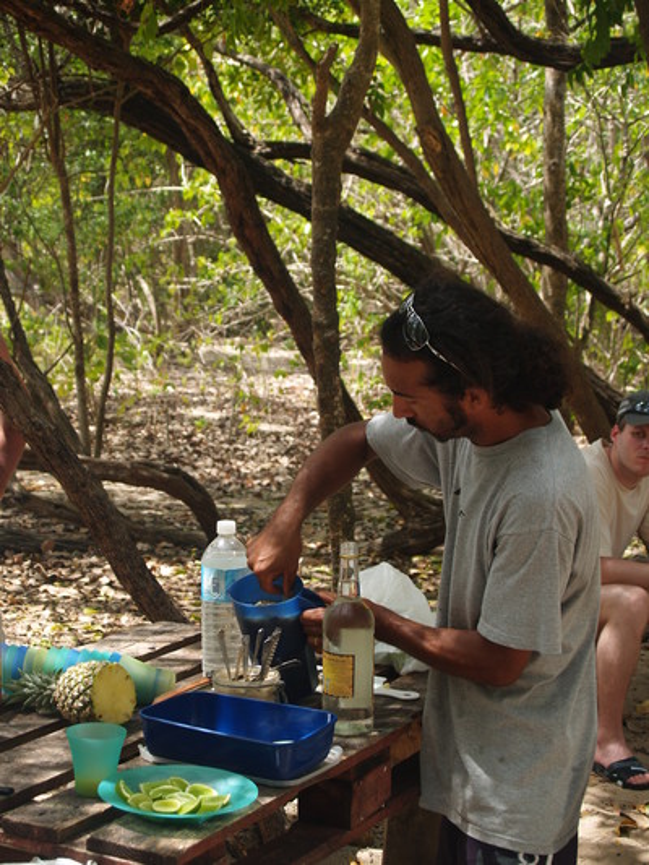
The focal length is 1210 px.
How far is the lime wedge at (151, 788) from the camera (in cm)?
203.9
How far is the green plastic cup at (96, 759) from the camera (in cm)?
208.0
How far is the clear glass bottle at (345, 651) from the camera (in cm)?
239.1
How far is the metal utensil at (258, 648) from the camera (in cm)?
247.1
